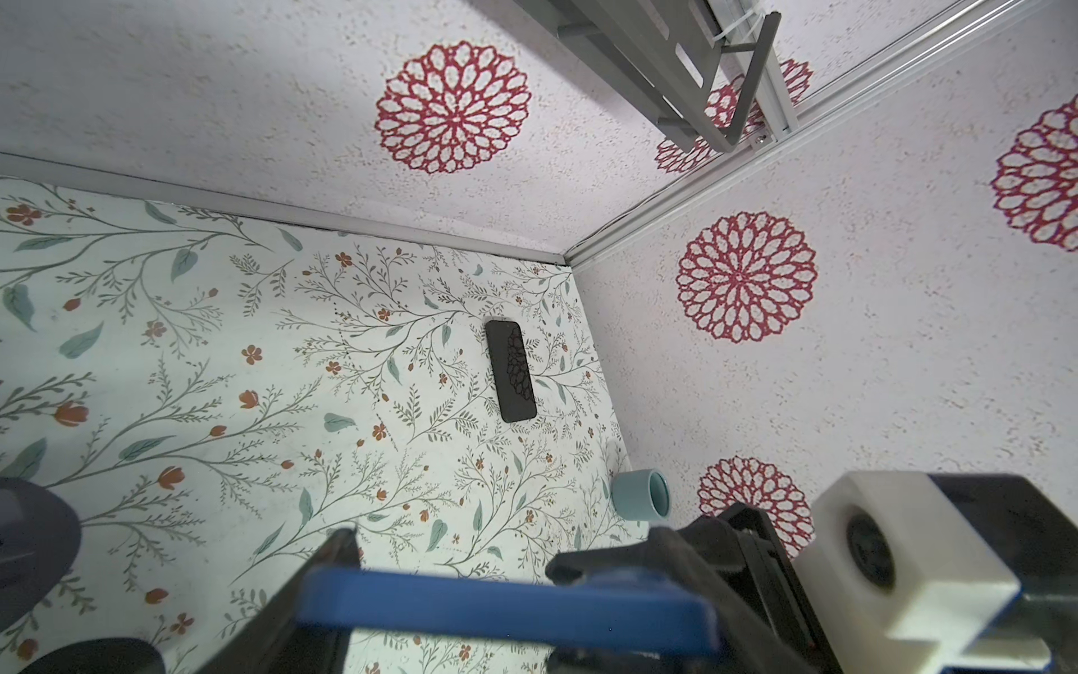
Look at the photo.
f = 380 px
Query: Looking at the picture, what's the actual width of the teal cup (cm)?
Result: 10 centimeters
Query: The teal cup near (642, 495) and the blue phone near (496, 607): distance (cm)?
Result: 63 centimeters
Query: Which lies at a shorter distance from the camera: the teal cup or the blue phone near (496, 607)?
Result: the blue phone
